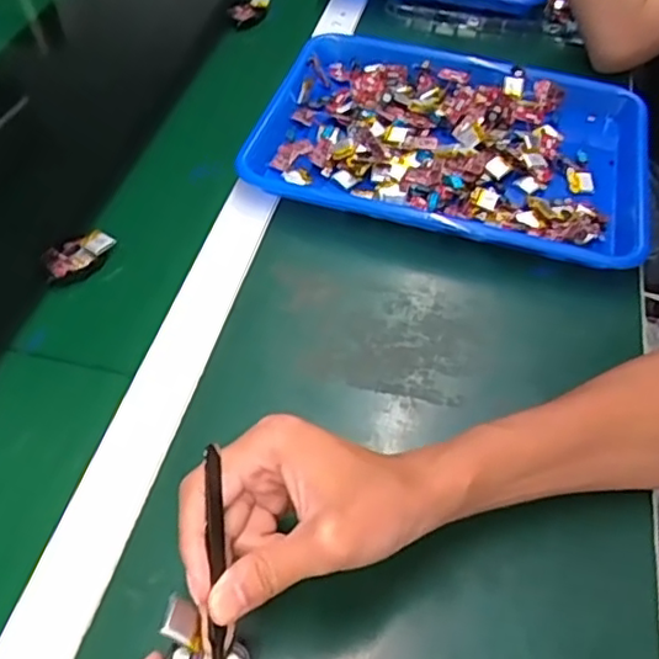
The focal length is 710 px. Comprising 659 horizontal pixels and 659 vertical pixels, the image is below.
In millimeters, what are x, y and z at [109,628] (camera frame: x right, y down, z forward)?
(-116, 157, 379)

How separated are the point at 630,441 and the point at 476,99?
35.4 cm

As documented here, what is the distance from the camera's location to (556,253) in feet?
1.768

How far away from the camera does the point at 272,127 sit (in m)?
0.630

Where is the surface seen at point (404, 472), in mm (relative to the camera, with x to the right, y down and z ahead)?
(37, 70, 351)

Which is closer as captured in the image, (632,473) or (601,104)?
(632,473)

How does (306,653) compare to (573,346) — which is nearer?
(306,653)

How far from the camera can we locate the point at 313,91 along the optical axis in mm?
671

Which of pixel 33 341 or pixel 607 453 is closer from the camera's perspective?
pixel 607 453

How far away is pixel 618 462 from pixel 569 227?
0.216 metres

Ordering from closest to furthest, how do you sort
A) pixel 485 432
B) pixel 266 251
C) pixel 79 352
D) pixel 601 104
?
pixel 485 432 < pixel 79 352 < pixel 266 251 < pixel 601 104

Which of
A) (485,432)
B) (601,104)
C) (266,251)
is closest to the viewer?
(485,432)

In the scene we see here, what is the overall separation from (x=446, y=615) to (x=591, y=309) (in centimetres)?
25.8

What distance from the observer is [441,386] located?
48.0 centimetres

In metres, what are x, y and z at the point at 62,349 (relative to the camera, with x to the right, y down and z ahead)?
(-0.183, 0.013, 0.493)

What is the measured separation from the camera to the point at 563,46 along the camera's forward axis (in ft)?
2.547

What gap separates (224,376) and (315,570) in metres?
0.185

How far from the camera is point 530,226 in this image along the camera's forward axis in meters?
0.552

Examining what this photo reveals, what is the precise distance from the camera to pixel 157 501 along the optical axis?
1.392 feet

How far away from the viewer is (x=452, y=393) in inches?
18.77

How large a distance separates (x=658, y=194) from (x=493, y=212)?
416 millimetres

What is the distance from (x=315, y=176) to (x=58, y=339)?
24.2 centimetres

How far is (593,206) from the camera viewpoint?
58.3cm
